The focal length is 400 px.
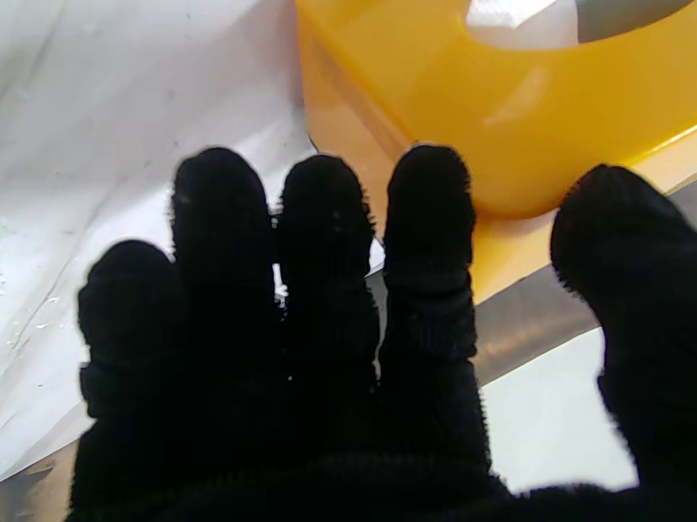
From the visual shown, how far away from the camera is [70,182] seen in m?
0.148

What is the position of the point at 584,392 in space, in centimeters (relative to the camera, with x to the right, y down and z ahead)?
(26.4, 14.8, 46.2)

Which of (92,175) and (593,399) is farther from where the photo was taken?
(593,399)

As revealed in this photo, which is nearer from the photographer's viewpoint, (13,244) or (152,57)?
(152,57)

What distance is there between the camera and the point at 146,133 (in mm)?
148

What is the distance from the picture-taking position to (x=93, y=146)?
0.140m

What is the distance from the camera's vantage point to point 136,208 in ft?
0.592

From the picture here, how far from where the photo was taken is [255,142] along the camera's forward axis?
0.186 metres

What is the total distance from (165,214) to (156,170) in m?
0.035

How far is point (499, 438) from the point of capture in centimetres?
44.9

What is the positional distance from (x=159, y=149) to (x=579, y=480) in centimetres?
50.4

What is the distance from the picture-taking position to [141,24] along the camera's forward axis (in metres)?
0.114

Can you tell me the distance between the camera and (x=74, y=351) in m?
0.275

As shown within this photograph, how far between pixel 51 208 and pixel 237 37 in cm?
10.2

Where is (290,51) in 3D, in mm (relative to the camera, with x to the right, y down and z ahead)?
(-23, -81, 152)

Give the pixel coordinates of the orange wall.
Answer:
(535, 116)

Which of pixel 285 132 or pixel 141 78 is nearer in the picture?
pixel 141 78

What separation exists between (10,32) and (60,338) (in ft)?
0.694
